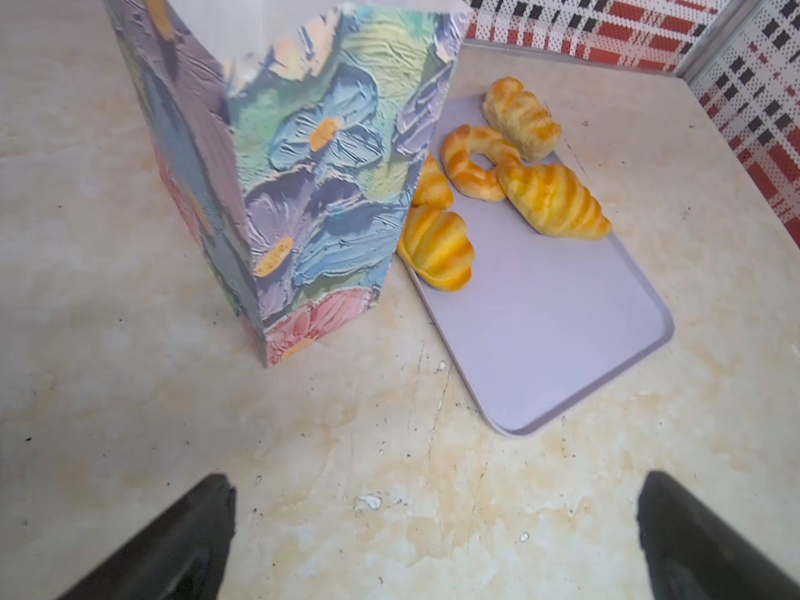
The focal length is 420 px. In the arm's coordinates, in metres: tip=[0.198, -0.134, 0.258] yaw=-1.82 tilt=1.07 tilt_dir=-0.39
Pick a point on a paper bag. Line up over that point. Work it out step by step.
Paper bag: pixel (323, 183)
Spot straight below the gripper: (344, 542)
Gap right in the picture: about -0.041 m
Gap up in the picture: about 0.132 m
Picture right, in the arm's axes = (cos(yaw), sin(yaw)) = (cos(-1.82), sin(-1.82)) = (-0.247, -0.969)
Picture up, in the arm's axes = (-sin(yaw), cos(yaw)) = (0.969, -0.247)
Move = gap right * picture right + gap up * picture up = -0.041 * (-0.247, -0.969) + 0.132 * (0.969, -0.247) = (0.138, 0.007) m
New position = tip + move = (0.198, -0.134) + (0.138, 0.007) = (0.336, -0.127) m
Distance to move = sqrt(0.138^2 + 0.007^2) = 0.138 m
Lined up to begin with (within 0.02 m)? 0.138 >= 0.02, so no
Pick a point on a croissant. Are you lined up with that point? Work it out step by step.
Croissant: pixel (551, 199)
Spot straight below the gripper: (344, 542)
Gap right in the picture: about 0.184 m
Gap up in the picture: about 0.294 m
Picture right, in the arm's axes = (cos(yaw), sin(yaw)) = (cos(-1.82), sin(-1.82)) = (-0.247, -0.969)
Picture up, in the arm's axes = (-sin(yaw), cos(yaw)) = (0.969, -0.247)
Move = gap right * picture right + gap up * picture up = 0.184 * (-0.247, -0.969) + 0.294 * (0.969, -0.247) = (0.239, -0.251) m
New position = tip + move = (0.198, -0.134) + (0.239, -0.251) = (0.437, -0.385) m
Distance to move = sqrt(0.239^2 + (-0.251)^2) = 0.347 m
Lined up (within 0.02 m)? 0.347 >= 0.02, so no
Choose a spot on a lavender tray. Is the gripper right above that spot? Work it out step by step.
Lavender tray: pixel (558, 319)
Spot straight below the gripper: (344, 542)
Gap right in the picture: about 0.201 m
Gap up in the picture: about 0.186 m
Picture right, in the arm's axes = (cos(yaw), sin(yaw)) = (cos(-1.82), sin(-1.82)) = (-0.247, -0.969)
Picture up, in the arm's axes = (-sin(yaw), cos(yaw)) = (0.969, -0.247)
Move = gap right * picture right + gap up * picture up = 0.201 * (-0.247, -0.969) + 0.186 * (0.969, -0.247) = (0.131, -0.241) m
New position = tip + move = (0.198, -0.134) + (0.131, -0.241) = (0.329, -0.375) m
Distance to move = sqrt(0.131^2 + (-0.241)^2) = 0.274 m
Lined up (within 0.02 m)? 0.274 >= 0.02, so no
